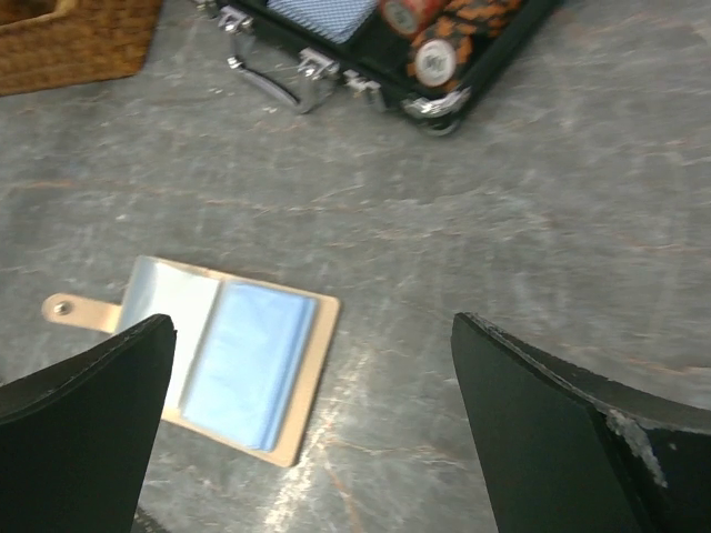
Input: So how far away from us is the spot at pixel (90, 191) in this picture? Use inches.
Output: 15.7 inches
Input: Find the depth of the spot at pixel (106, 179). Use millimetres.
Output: 398 millimetres
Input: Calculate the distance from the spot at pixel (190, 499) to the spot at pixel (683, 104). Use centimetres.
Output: 36.8 centimetres
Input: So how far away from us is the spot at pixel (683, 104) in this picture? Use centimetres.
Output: 28.0 centimetres
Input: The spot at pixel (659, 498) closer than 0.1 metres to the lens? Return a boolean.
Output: true
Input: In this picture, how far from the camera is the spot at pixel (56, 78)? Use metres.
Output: 0.442 metres
